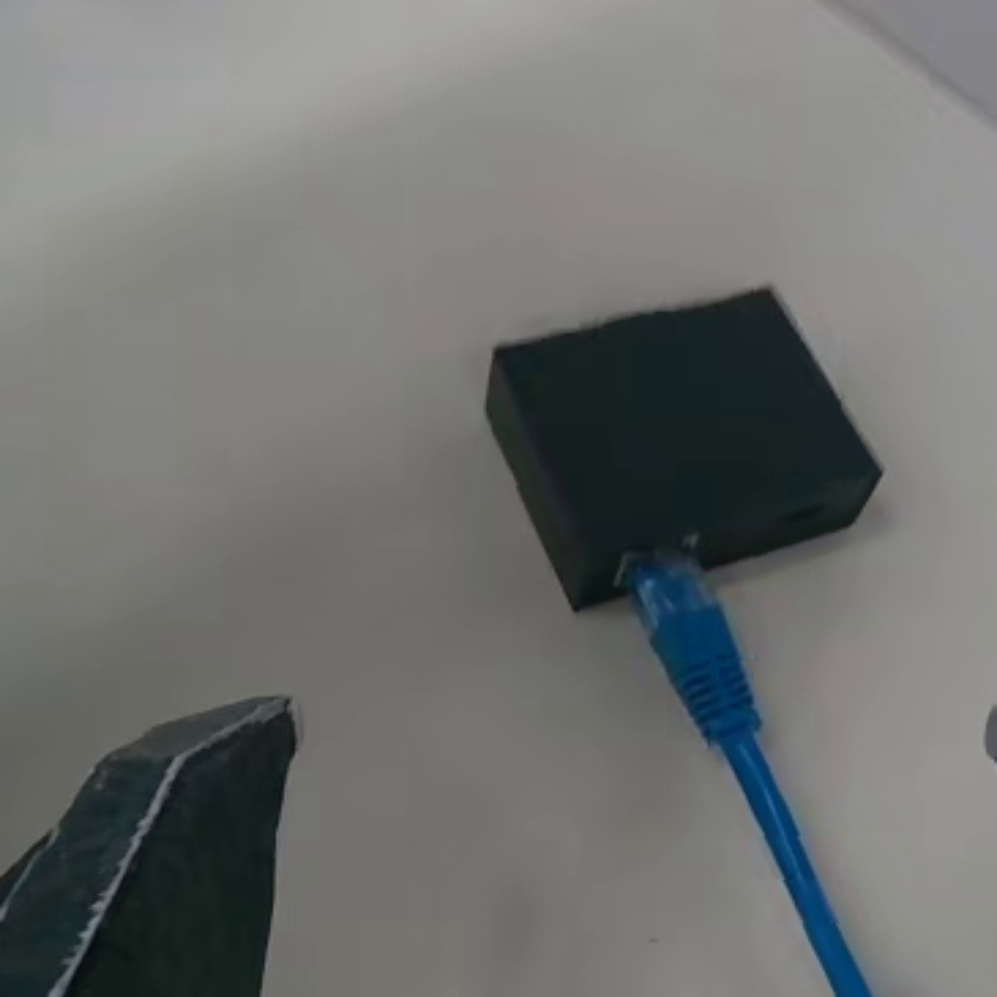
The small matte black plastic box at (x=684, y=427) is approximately 0.058 m in width.
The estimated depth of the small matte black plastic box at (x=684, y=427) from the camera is 0.182 m.
